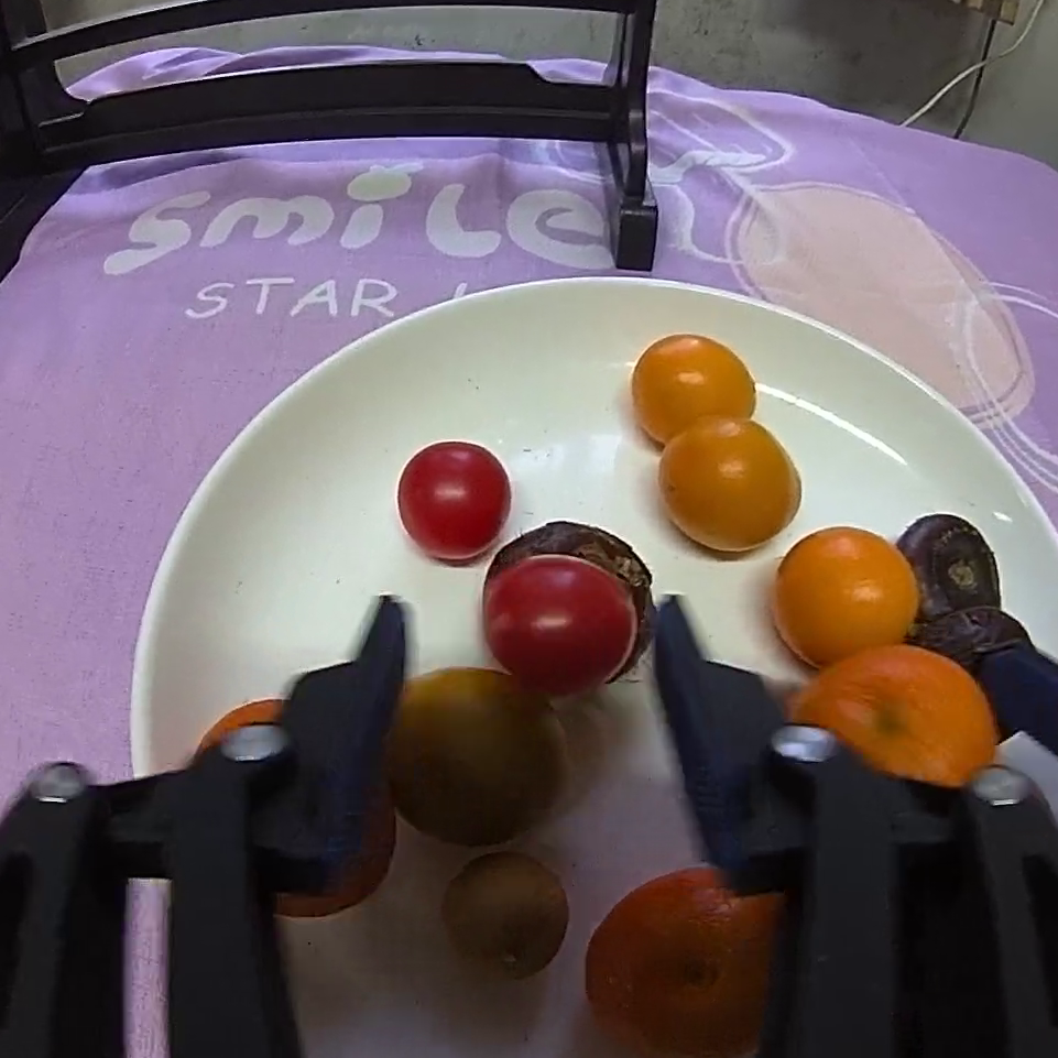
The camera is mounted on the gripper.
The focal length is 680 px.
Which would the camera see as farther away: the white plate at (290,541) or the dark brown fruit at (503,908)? The white plate.
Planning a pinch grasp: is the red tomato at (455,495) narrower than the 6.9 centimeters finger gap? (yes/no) Yes.
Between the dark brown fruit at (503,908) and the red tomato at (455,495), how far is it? 9.8 centimeters.
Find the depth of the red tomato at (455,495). 16.9 centimeters.
